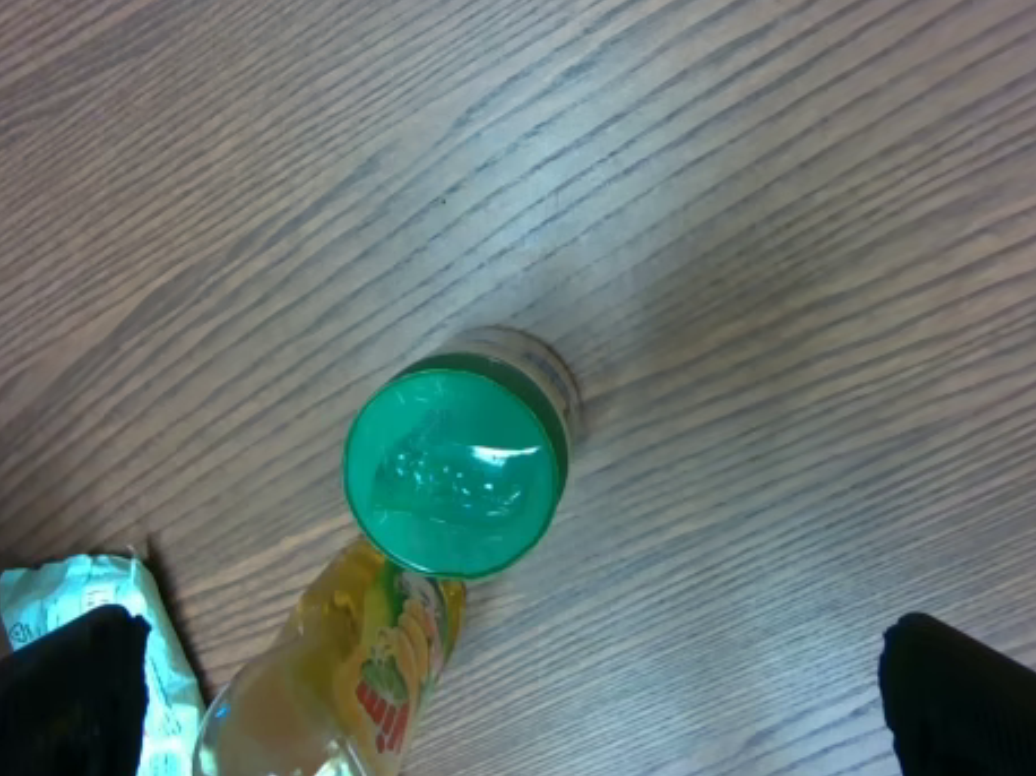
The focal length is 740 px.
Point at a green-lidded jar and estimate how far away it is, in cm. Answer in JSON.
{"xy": [460, 437], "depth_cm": 20.9}
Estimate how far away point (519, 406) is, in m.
0.206
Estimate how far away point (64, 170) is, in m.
0.297
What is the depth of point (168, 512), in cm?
32.3
